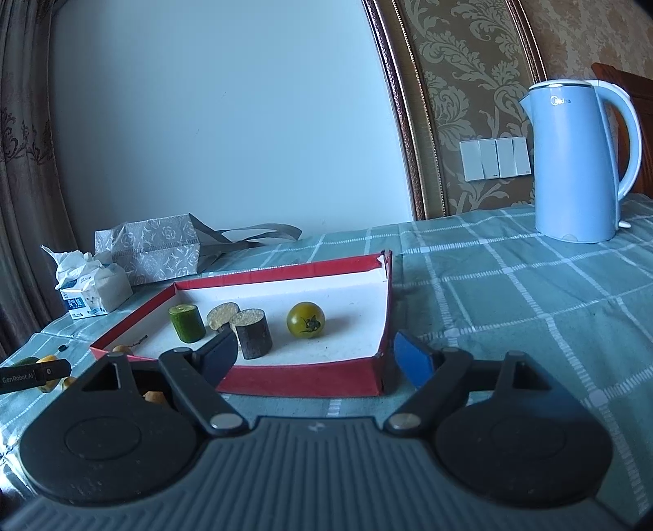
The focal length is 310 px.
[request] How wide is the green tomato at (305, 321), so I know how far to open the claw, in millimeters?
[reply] 35 millimeters
